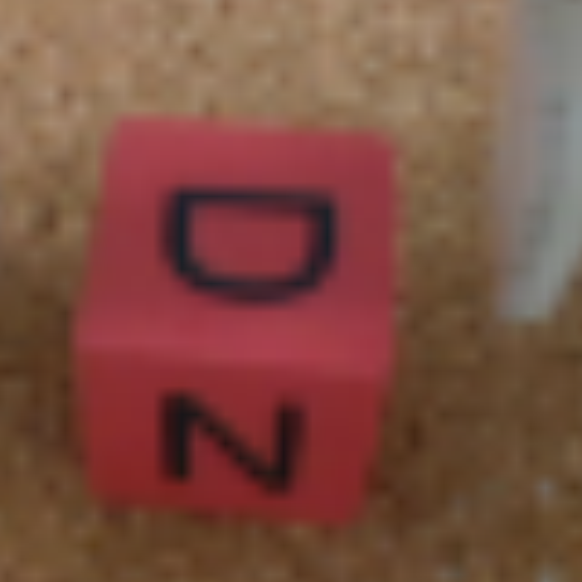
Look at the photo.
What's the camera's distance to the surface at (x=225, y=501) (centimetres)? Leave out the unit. 18.4
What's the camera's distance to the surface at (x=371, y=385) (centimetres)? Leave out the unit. 16.2
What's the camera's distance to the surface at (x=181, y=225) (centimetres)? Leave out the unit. 16.8
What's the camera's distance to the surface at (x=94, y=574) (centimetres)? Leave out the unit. 18.2
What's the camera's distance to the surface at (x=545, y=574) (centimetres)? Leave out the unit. 18.5
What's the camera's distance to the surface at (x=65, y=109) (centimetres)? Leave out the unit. 22.2
